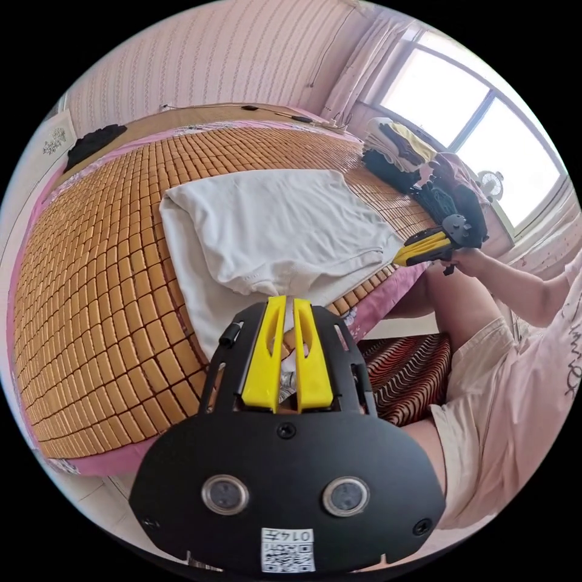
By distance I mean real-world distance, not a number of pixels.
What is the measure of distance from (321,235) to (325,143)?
26.55 inches

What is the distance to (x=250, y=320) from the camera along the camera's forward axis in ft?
0.313

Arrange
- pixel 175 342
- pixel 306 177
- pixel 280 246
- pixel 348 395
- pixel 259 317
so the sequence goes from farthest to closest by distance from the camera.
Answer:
pixel 306 177
pixel 280 246
pixel 175 342
pixel 259 317
pixel 348 395

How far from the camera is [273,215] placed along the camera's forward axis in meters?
0.272

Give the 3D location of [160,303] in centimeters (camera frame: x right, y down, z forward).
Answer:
(-16.2, 0.8, 17.2)

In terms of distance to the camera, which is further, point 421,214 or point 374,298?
point 421,214

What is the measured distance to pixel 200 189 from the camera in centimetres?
24.2

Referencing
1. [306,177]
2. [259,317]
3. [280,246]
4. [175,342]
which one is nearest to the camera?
[259,317]

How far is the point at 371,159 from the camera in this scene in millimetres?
546

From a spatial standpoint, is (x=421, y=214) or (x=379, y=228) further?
(x=421, y=214)

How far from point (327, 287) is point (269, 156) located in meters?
0.433

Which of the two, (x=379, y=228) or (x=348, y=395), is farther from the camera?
(x=379, y=228)

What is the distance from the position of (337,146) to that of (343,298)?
845 mm

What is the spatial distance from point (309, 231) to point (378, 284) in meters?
0.155

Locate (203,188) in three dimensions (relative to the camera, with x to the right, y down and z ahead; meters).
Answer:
(-0.162, -0.195, 0.246)

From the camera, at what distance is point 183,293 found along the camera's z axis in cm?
17.6

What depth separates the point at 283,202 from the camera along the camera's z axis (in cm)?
29.0

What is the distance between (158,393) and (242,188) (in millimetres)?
341

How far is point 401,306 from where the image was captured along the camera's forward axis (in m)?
0.519

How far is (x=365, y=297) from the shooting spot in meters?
0.266

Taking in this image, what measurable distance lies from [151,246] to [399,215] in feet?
2.096

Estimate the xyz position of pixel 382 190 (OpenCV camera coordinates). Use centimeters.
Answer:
(32.8, -39.2, 50.5)

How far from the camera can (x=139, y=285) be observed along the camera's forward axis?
6.66 inches
